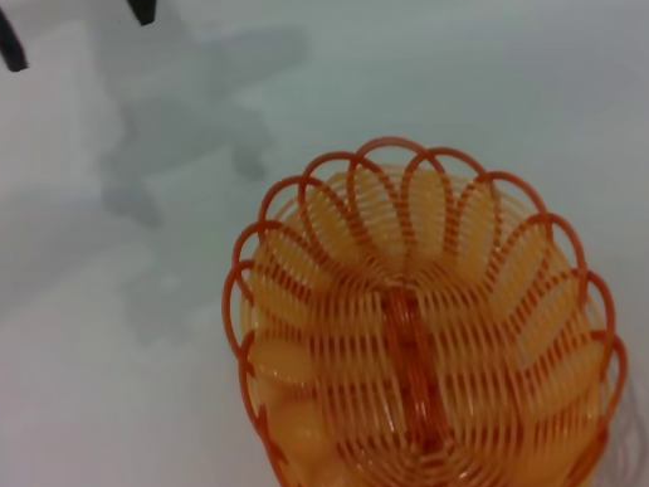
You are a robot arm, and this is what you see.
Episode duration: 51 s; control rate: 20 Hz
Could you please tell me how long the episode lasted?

51 s

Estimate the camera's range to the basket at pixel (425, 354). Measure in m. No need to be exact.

0.30 m

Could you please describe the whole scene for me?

An oval woven basket in yellow-orange with a reddish-orange looped rim sits on a plain, pale surface. Soft grey shadows fall across the surface to the left, and two dark tips, likely the gripper's, show at the upper left edge.

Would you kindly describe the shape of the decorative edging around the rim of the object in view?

Overlapping scalloped loops

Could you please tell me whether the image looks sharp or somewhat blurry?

Somewhat blurry

